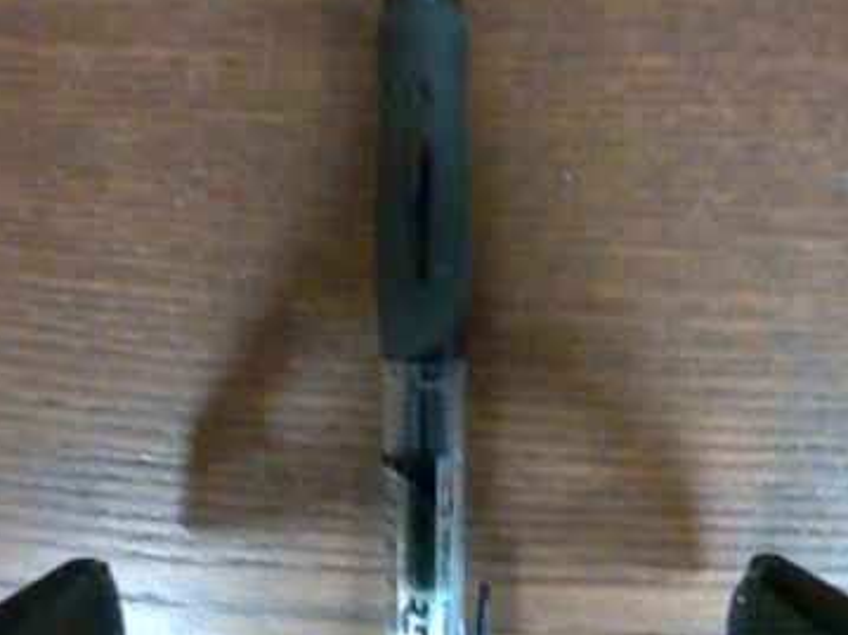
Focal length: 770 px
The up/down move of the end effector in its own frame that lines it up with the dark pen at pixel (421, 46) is 6.2 cm up.
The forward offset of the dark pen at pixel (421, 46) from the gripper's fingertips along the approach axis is 2.8 cm.
